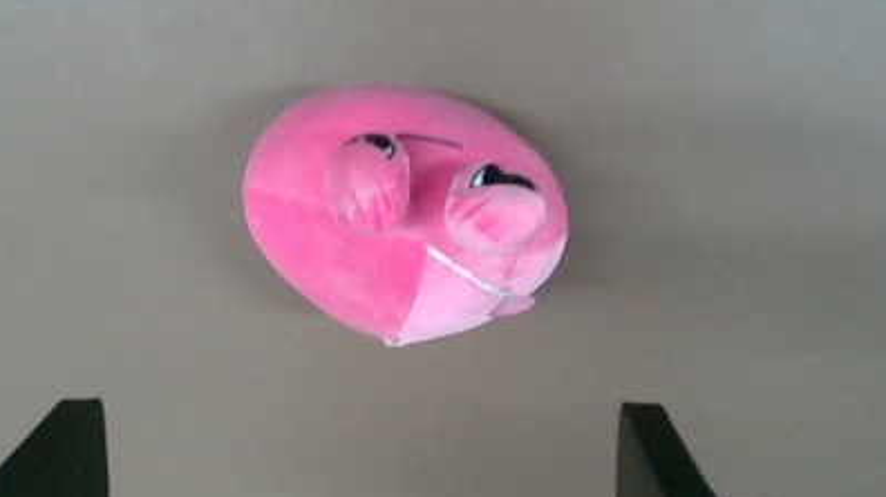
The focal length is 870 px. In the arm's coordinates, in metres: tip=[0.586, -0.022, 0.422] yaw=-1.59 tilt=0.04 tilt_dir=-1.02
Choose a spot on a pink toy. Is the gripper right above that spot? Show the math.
Pink toy: pixel (399, 218)
Where the gripper would land: (376, 222)
Error right in the image ~ 0.011 m
Error up in the image ~ 0.000 m
Image right, in the arm's axes = (cos(yaw), sin(yaw)) = (cos(-1.59), sin(-1.59)) = (-0.019, -1.000)
Image up, in the arm's axes = (-sin(yaw), cos(yaw)) = (1.000, -0.019)
Move = error right * image right + error up * image up = 0.011 * (-0.019, -1.000) + 0.000 * (1.000, -0.019) = (0.000, -0.011) m
Target = tip + move = (0.586, -0.022) + (0.000, -0.011) = (0.586, -0.033) m
Distance to move = sqrt(0.000**2 + (-0.011)**2) = 0.011 m
Lined up (within 0.02 m)? 0.011 < 0.02, so yes
